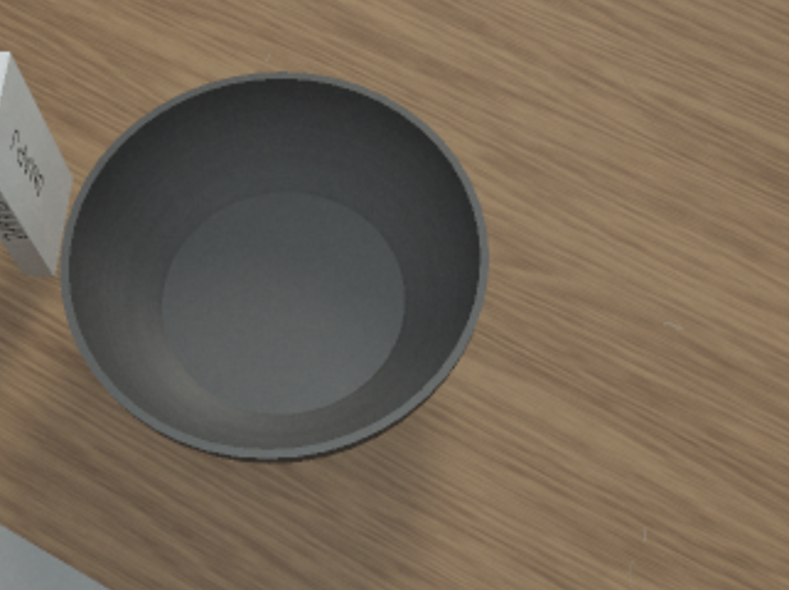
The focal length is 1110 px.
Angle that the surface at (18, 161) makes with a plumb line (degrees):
0
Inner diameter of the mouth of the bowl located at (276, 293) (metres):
0.134
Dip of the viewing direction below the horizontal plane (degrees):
65
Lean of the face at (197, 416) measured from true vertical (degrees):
45
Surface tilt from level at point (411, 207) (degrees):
46
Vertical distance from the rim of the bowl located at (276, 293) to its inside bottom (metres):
0.037
